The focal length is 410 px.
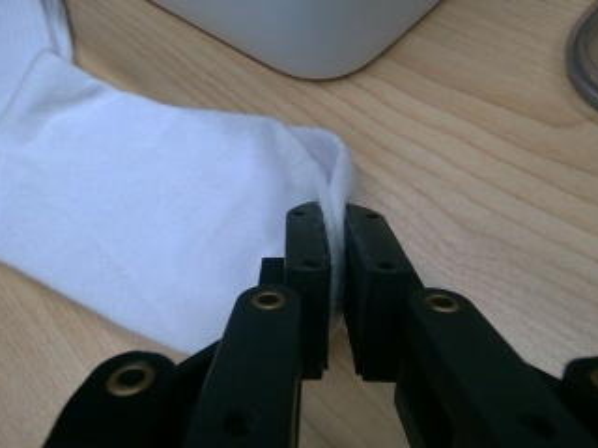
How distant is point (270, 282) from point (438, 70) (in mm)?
123

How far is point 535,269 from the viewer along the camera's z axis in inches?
4.67

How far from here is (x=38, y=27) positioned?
20.2 centimetres

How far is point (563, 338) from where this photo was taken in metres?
0.109

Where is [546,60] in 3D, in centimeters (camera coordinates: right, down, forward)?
(9.6, -6.3, 15.6)

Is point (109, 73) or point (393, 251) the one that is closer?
point (393, 251)

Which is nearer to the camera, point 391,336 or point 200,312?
point 391,336

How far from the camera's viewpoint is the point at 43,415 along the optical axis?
0.116 meters

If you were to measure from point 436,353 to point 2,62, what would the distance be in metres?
0.234

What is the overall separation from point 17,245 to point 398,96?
14.6 cm

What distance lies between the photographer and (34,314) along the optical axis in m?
0.132

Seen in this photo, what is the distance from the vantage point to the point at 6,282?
13.4 centimetres

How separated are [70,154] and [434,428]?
16.0cm

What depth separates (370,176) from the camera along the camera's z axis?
0.465 ft

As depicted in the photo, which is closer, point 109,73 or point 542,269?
point 542,269

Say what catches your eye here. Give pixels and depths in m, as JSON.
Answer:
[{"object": "sock", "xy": [118, 176], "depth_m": 0.148}]

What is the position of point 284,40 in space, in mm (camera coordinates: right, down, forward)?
(-5, -70, 153)

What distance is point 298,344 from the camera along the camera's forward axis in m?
0.062
